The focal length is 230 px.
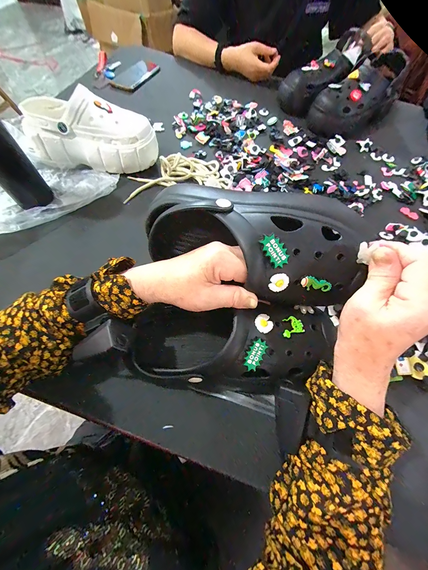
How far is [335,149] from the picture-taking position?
0.54 meters

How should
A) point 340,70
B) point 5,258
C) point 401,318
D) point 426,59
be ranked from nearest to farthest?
point 401,318 < point 5,258 < point 340,70 < point 426,59

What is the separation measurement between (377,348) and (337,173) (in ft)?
1.51

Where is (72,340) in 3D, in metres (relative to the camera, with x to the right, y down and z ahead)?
(-0.159, 0.063, 0.254)

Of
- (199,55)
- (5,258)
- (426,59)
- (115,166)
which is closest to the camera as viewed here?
(5,258)

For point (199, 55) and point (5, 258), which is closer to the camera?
point (5, 258)

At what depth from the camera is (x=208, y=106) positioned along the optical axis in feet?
1.95

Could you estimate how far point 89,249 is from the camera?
457 millimetres

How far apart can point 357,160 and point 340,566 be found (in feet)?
2.22

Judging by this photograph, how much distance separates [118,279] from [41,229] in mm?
298

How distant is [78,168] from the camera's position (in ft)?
1.55

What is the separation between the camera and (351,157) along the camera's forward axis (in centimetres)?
53.7

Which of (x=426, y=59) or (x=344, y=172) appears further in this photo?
(x=426, y=59)

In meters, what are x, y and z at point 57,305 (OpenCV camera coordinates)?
(-0.165, 0.021, 0.238)

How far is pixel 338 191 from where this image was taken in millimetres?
474

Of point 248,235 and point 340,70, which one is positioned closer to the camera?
point 248,235

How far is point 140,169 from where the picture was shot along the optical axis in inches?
18.48

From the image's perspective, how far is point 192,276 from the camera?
0.20m

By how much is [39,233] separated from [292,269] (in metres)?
0.44

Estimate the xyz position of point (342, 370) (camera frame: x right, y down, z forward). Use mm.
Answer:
(118, 79, 207)

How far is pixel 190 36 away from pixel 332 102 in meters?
0.55

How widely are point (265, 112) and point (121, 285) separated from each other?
64.9 centimetres

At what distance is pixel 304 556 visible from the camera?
7.62 inches
